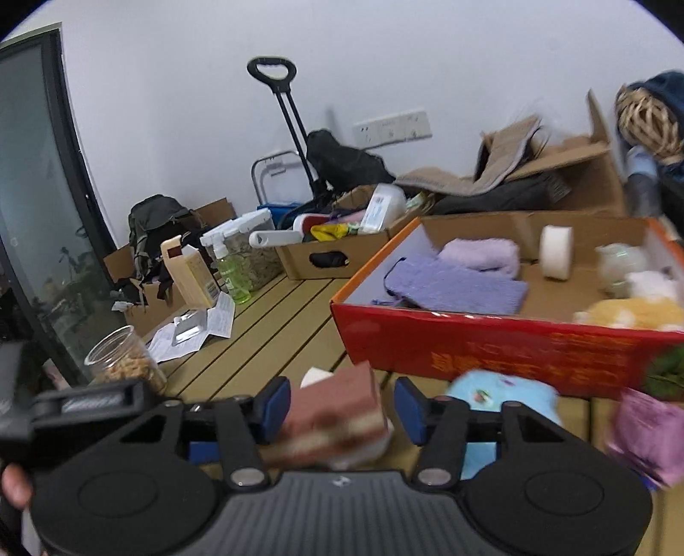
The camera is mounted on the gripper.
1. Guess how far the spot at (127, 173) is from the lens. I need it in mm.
1383 mm
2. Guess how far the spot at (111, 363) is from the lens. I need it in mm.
319 mm
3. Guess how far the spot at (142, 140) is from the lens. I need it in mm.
1398 mm
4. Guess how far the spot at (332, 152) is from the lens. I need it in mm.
799 mm
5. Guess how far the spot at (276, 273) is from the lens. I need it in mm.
601 mm
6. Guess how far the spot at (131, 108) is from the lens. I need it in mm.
1292 mm
